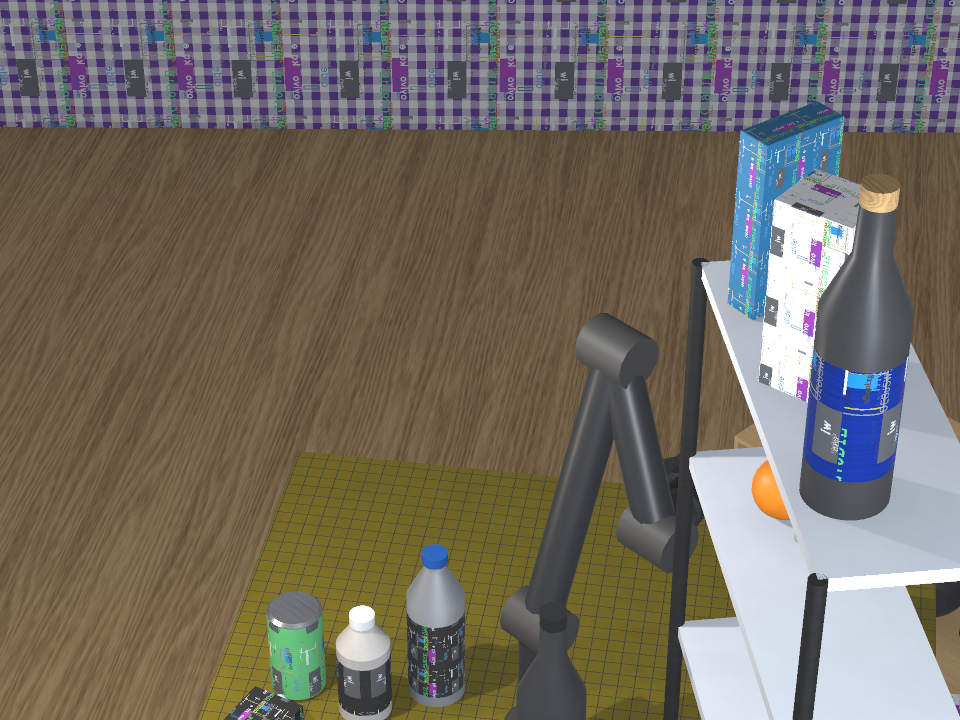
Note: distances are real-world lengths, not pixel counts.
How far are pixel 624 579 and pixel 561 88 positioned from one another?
2799 mm

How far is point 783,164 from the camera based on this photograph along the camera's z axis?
6.704 ft

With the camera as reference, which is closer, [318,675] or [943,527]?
[943,527]

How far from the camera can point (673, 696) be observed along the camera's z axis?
8.297 feet

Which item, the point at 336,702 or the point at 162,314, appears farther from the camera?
the point at 162,314

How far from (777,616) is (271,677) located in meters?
0.81

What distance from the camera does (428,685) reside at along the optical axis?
2.70 m

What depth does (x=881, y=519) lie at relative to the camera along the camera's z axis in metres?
1.89

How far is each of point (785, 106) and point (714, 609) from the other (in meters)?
2.90

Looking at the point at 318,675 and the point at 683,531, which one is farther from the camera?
the point at 318,675

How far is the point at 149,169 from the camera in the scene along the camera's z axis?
214.88 inches

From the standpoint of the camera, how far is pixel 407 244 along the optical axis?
204.04 inches

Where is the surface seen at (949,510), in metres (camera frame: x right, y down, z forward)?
(0.391, 0.125, 1.897)

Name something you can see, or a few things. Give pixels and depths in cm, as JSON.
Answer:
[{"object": "bottle", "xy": [859, 368], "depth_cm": 179.8}]

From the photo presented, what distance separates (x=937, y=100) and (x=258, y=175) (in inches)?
65.31

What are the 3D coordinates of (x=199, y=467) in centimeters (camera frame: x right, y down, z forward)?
(-55.5, 21.3, 450.8)

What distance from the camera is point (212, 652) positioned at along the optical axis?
406.9cm

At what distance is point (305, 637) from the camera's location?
2.67m
